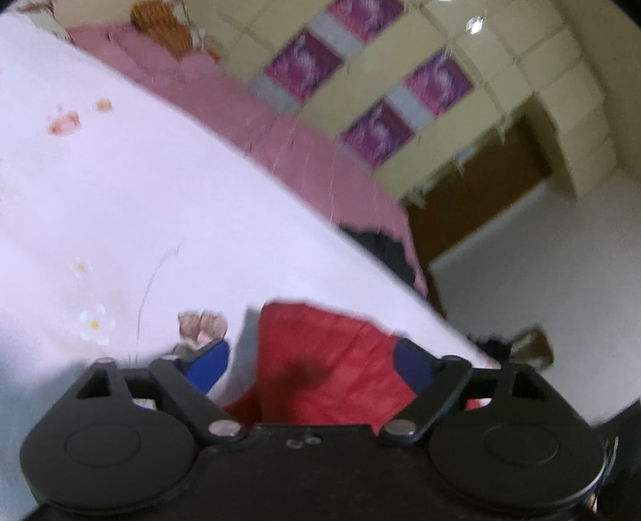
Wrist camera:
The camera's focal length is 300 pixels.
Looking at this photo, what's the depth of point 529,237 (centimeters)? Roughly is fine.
About 252 cm.
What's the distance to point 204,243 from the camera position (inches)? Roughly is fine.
It's 8 in away.
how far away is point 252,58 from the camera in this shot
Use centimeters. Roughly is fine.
168 cm, roughly.
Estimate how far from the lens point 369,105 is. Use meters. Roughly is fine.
The camera is 1.91 m from point 369,105.
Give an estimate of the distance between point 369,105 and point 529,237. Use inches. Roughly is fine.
Approximately 83 in.
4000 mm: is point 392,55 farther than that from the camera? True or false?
false
